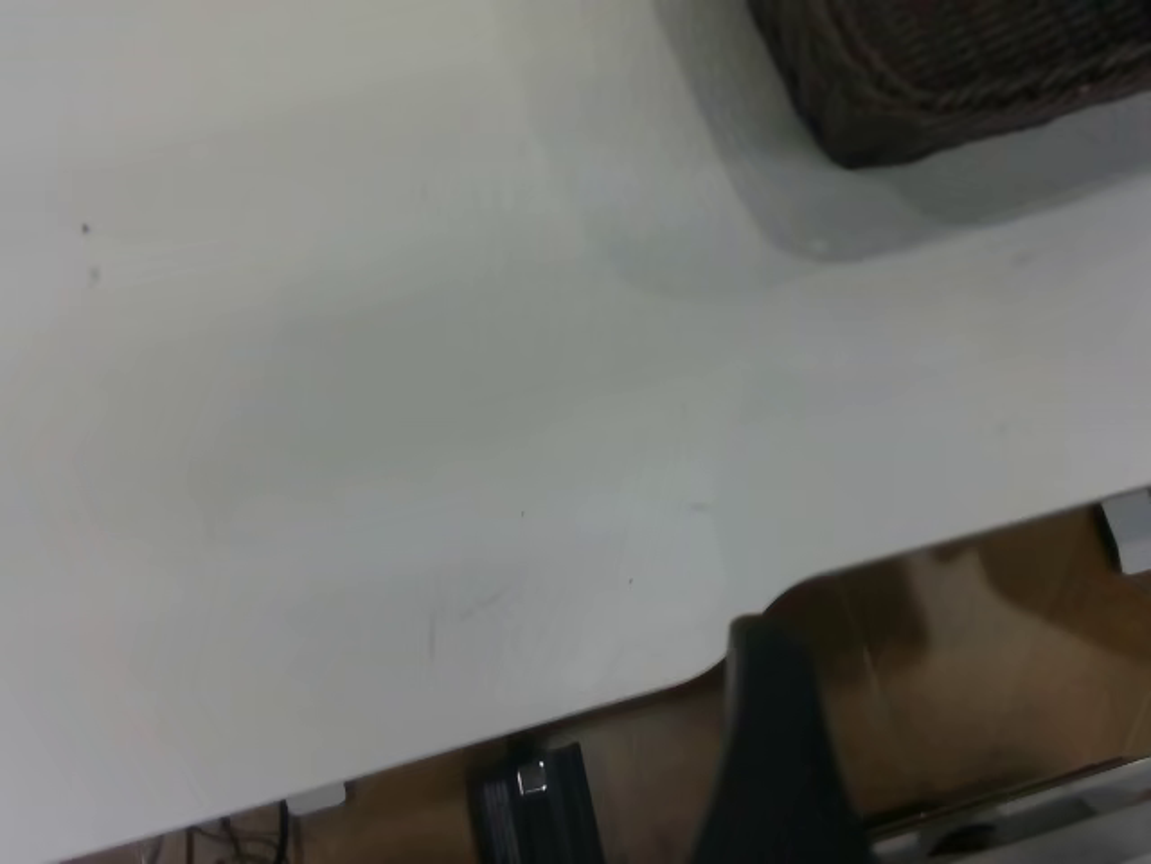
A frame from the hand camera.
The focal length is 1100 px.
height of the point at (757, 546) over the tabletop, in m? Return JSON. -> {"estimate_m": 0.000}
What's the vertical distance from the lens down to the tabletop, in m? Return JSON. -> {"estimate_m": 0.402}
